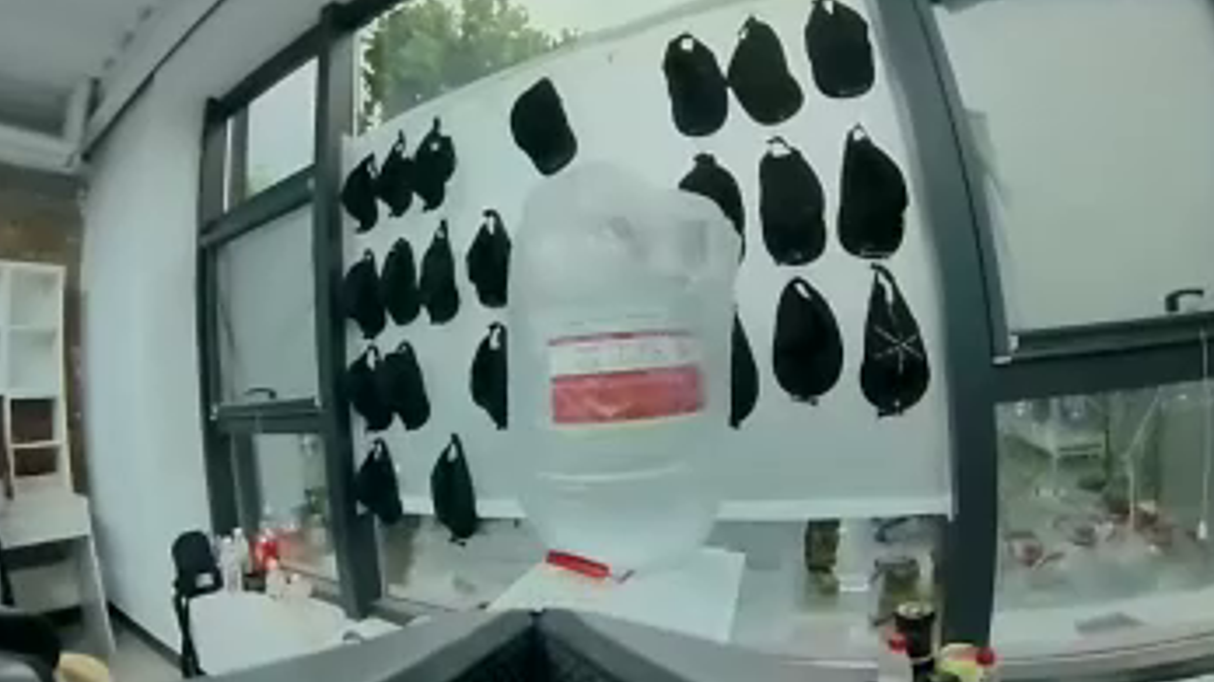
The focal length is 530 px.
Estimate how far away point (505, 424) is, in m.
1.393
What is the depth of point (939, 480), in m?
0.903
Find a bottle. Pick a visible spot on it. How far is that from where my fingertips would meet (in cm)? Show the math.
Where the fingertips would meet: at (522, 610), depth ≈ 10.7 cm
Bottle: at (620, 278), depth ≈ 58.5 cm
Forward = object depth - fingertip depth = 58.5 - 10.7 = 47.8 cm
Right of the fingertips ≈ 8.0 cm
Down from the fingertips ≈ -14.7 cm
Straight-line distance = sqrt(forward^2 + right^2 + down^2) = sqrt(47.8^2 + 8.0^2 + (-14.7)^2) = 50.6 cm
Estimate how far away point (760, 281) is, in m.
1.077
